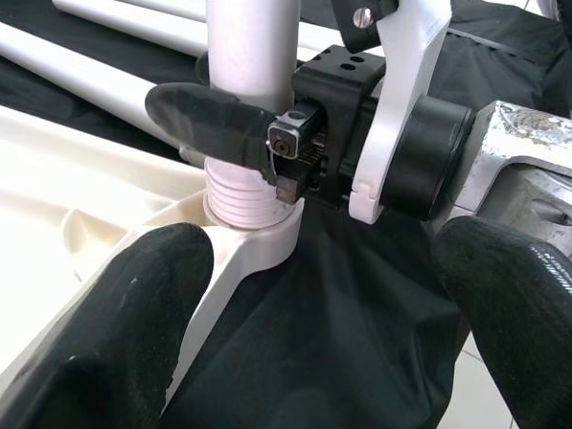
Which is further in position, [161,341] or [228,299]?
[228,299]

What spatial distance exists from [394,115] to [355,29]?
1.14 inches

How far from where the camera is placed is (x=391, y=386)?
0.616 ft

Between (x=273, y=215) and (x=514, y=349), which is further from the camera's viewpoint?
(x=273, y=215)

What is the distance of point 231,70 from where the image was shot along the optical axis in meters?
0.153

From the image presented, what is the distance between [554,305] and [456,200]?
6.4cm

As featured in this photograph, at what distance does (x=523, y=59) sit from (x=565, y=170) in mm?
462

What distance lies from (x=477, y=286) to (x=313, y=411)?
0.421ft

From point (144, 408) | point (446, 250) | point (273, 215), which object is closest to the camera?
point (144, 408)

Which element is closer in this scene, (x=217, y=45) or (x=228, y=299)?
(x=217, y=45)

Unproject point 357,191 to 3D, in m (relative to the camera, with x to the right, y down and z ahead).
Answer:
(0.026, -0.008, 0.139)

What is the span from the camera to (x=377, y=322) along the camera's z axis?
0.209 m

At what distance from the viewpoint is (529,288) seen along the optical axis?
0.218ft

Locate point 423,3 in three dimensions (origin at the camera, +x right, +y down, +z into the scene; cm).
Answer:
(3.7, -5.7, 10.3)

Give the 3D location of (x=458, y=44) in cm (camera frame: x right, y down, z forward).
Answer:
(22.2, -21.9, 49.3)

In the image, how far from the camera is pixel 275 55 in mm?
149

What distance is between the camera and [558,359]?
0.060m

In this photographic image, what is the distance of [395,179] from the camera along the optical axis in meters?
0.134

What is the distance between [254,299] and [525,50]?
19.39 inches

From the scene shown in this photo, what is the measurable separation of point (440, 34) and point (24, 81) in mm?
360

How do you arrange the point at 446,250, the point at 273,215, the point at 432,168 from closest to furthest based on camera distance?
the point at 446,250, the point at 432,168, the point at 273,215

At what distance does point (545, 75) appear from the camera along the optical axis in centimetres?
44.7

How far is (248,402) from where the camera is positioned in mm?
183
